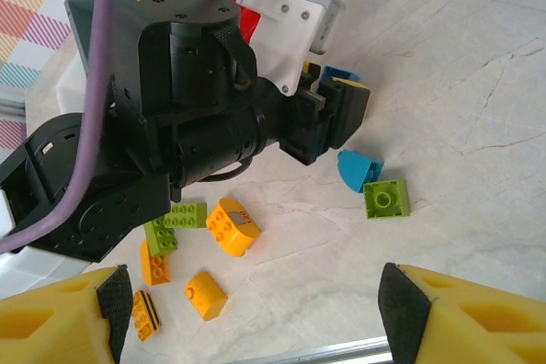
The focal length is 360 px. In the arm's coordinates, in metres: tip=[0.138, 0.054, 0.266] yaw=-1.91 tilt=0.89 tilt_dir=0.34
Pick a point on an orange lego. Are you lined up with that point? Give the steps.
Orange lego: at (233, 229)
Where the gripper would land if it went straight down: (447, 235)
Gap right in the image ≈ -0.201 m
Gap up in the image ≈ 0.004 m
Image right, in the arm's axes = (cos(yaw), sin(yaw)) = (cos(-1.91), sin(-1.91)) = (-0.333, -0.943)
Image up, in the arm's axes = (-sin(yaw), cos(yaw)) = (0.943, -0.333)
Move = gap right * image right + gap up * image up = -0.201 * (-0.333, -0.943) + 0.004 * (0.943, -0.333) = (0.071, 0.188) m
New position = tip + move = (0.138, 0.054) + (0.071, 0.188) = (0.209, 0.242) m
Length of the move = sqrt(0.071^2 + 0.188^2) = 0.201 m
Lined up (within 0.02 m)? 0.201 >= 0.02, so no
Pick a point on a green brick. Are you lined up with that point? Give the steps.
Green brick: at (386, 197)
Where the gripper would land if it went straight down: (447, 235)
Gap right in the image ≈ -0.040 m
Gap up in the image ≈ 0.033 m
Image right, in the arm's axes = (cos(yaw), sin(yaw)) = (cos(-1.91), sin(-1.91)) = (-0.333, -0.943)
Image up, in the arm's axes = (-sin(yaw), cos(yaw)) = (0.943, -0.333)
Move = gap right * image right + gap up * image up = -0.040 * (-0.333, -0.943) + 0.033 * (0.943, -0.333) = (0.044, 0.027) m
New position = tip + move = (0.138, 0.054) + (0.044, 0.027) = (0.182, 0.081) m
Length of the move = sqrt(0.044^2 + 0.027^2) = 0.052 m
Lined up (within 0.02 m)? 0.052 >= 0.02, so no
